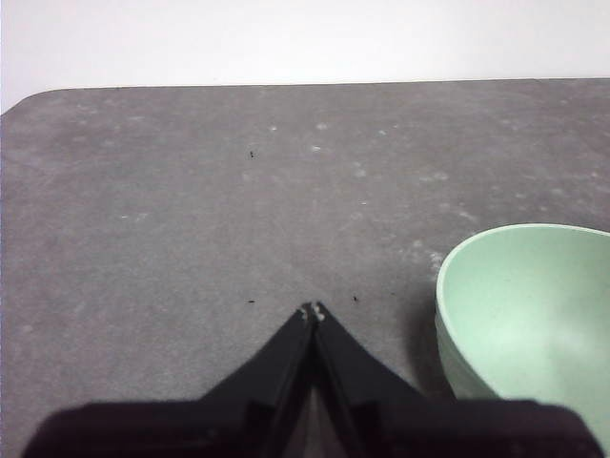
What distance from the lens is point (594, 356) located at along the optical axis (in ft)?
0.832

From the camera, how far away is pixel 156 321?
290mm

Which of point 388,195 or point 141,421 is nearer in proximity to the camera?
point 141,421

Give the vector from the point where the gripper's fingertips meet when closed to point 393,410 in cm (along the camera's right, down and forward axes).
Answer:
(1.0, -0.4, -7.7)

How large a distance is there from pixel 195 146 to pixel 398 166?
0.242m

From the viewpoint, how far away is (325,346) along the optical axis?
3.98 inches

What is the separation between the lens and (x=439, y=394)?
0.817 feet

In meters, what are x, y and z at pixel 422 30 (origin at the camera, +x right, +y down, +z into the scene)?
(0.181, -0.328, 0.716)

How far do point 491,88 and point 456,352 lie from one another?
0.664m

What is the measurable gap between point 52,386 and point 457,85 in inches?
28.39

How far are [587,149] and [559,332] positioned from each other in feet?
1.197

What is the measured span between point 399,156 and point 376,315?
0.262 metres

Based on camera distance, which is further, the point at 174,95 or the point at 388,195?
the point at 174,95

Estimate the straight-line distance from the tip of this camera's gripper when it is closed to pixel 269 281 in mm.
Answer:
195

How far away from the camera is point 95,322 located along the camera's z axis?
0.946 feet

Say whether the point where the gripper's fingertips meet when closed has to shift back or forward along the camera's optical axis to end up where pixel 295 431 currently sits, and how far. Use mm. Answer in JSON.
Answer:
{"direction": "back", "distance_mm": 32}

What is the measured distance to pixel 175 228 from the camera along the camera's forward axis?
380mm

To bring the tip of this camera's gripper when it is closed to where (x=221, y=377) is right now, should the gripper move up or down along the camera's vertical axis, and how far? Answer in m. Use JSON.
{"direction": "down", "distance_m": 0.060}

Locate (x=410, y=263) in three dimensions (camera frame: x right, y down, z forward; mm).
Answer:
(78, 27, 346)

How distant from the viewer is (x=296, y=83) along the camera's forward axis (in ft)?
2.436

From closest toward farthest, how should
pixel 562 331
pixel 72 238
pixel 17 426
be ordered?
pixel 17 426 → pixel 562 331 → pixel 72 238

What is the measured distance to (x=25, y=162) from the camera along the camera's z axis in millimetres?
479

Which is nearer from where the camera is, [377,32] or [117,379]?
[117,379]

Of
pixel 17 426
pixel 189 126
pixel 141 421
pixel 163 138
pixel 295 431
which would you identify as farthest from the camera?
pixel 189 126

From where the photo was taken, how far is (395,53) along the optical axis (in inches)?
28.87

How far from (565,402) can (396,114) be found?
1.533ft

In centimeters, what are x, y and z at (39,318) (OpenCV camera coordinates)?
(-18.2, 5.9, 29.0)
